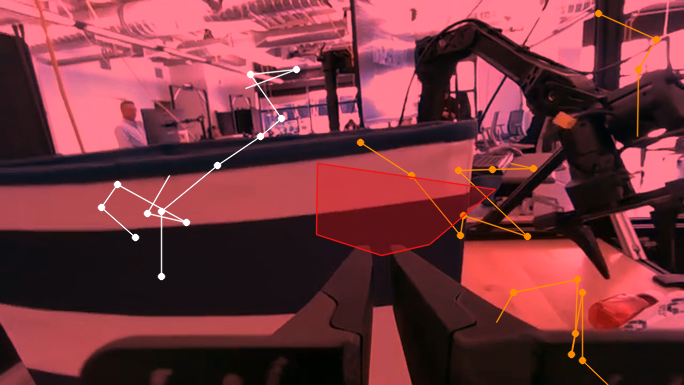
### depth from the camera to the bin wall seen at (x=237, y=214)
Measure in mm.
208

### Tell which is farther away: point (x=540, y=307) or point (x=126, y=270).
point (x=540, y=307)

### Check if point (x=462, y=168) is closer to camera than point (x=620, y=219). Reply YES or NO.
YES.

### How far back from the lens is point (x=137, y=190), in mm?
210

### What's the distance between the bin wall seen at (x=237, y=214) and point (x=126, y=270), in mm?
90

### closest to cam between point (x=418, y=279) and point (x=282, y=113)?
point (x=418, y=279)

